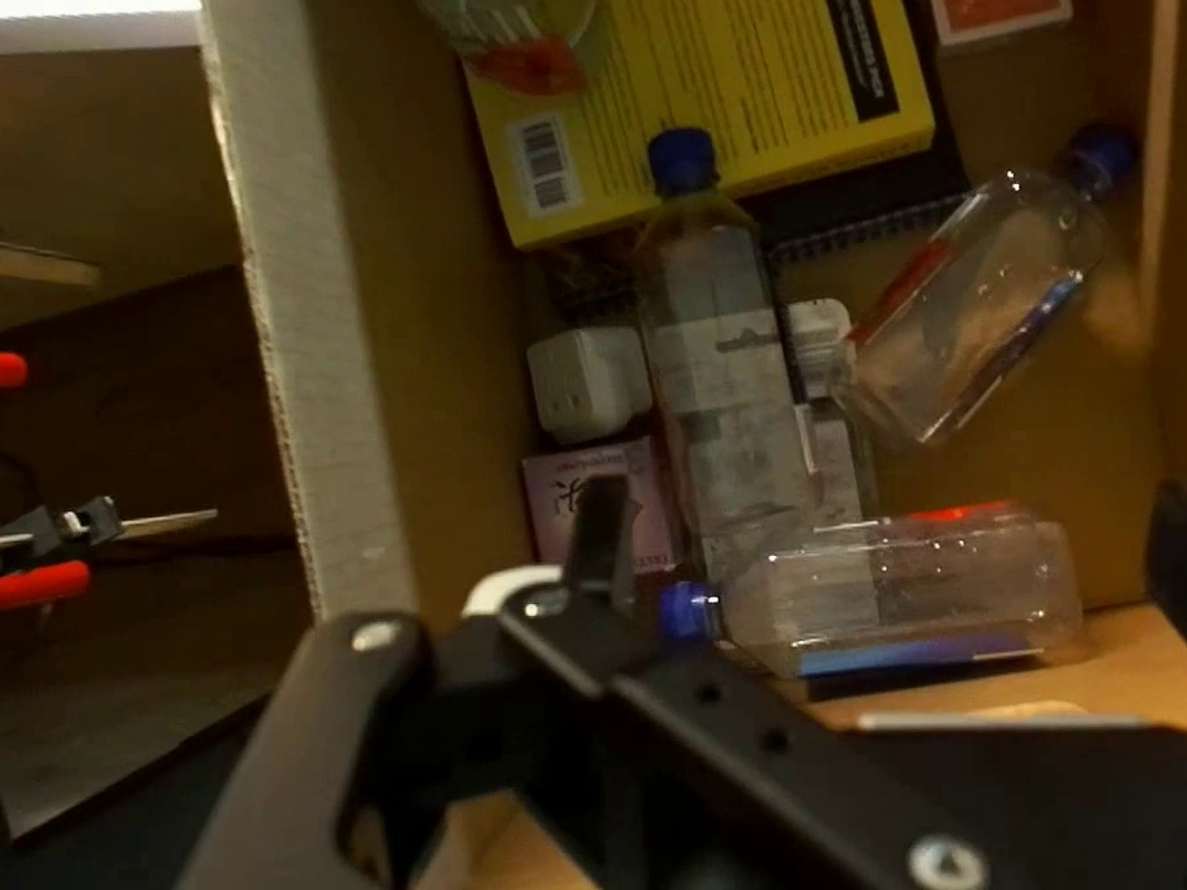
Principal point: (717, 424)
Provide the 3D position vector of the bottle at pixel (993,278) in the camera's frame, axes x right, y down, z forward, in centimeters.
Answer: (13.1, -6.8, 45.5)
